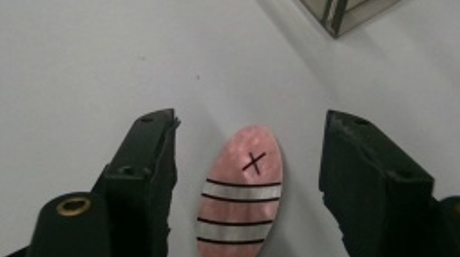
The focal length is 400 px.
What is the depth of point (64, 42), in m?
0.15
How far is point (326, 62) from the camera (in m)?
0.14
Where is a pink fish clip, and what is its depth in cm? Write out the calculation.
Position in the image: (243, 183)
Opposite edges: (199, 214), (271, 227)
Size in the image = sqrt((271 - 199)^2 + (227 - 214)^2) = 73 px
Real size ≈ 2.1 cm
Depth = focal length * real size / size in the image = 400 * 2.1 / 73 = 11.5 cm
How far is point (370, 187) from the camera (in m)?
0.07
